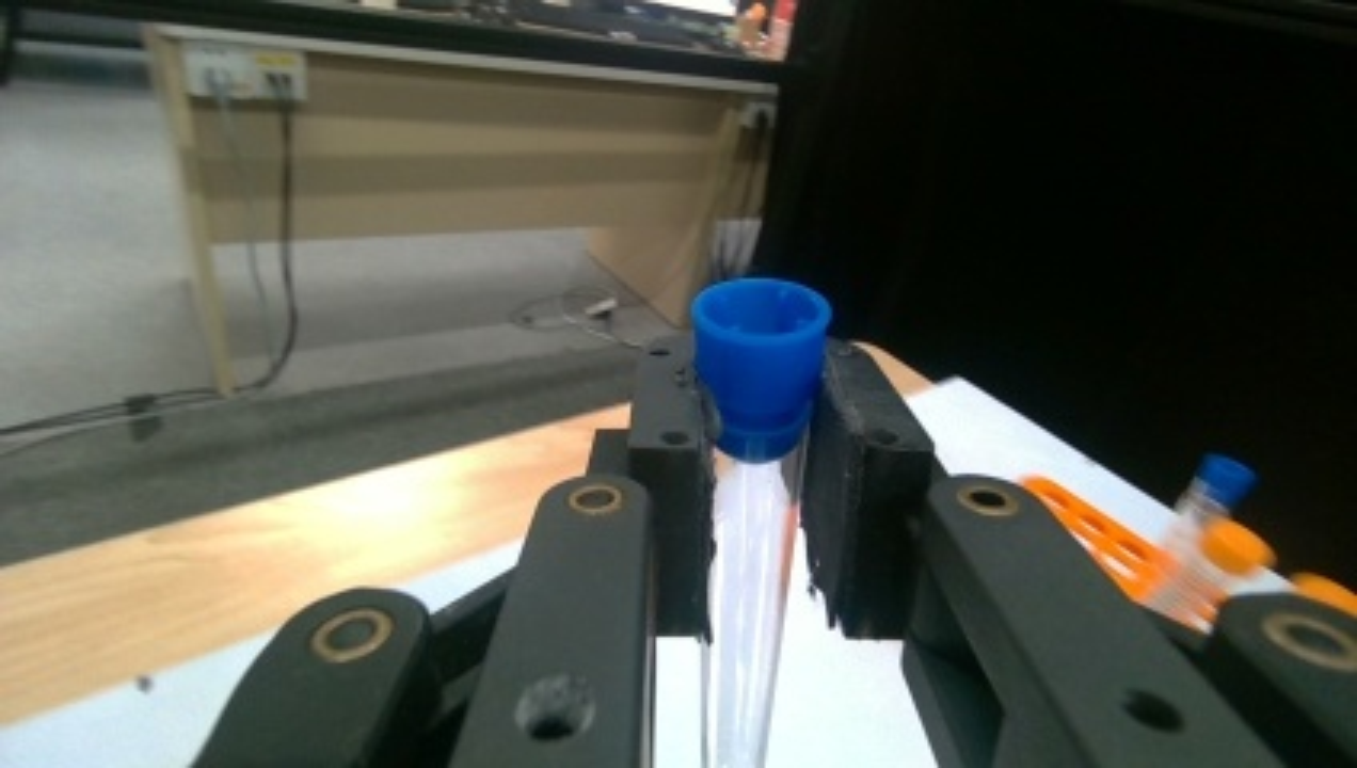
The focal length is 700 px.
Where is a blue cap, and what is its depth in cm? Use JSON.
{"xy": [779, 363], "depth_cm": 9.2}
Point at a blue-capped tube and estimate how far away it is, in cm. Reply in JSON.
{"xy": [737, 356], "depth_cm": 9.2}
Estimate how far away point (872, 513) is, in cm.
8.0
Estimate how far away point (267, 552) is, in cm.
34.9
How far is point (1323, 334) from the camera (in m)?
0.873
